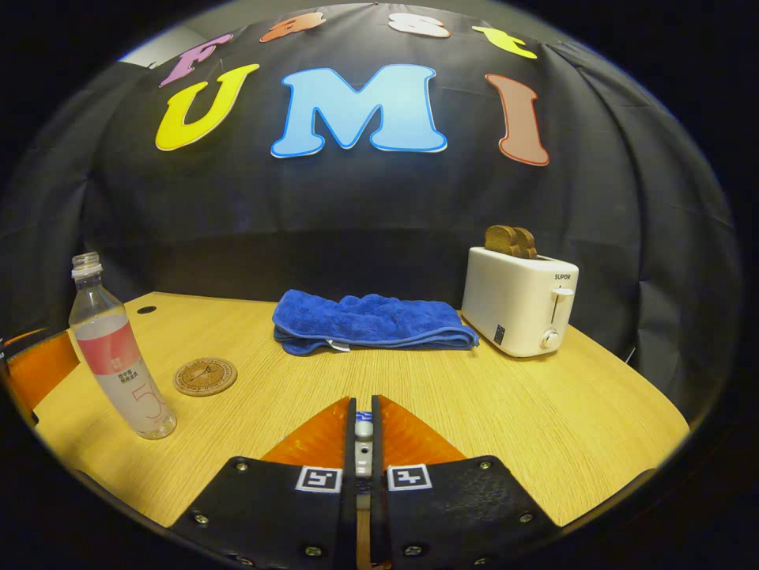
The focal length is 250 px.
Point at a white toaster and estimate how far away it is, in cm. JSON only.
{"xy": [519, 290], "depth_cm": 31.2}
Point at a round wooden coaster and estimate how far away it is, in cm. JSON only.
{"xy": [206, 374], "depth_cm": 26.8}
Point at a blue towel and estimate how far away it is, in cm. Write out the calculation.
Location: (371, 321)
Edge pixels: (274, 322), (460, 322)
Size in pixels = 460 − 274 = 186 px
True size ≈ 31.3 cm
Depth = focal length × true size / size in pixels = 250 × 31.3 / 186 = 42.1 cm
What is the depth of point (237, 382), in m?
0.270
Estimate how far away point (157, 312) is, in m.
0.478
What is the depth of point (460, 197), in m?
0.487
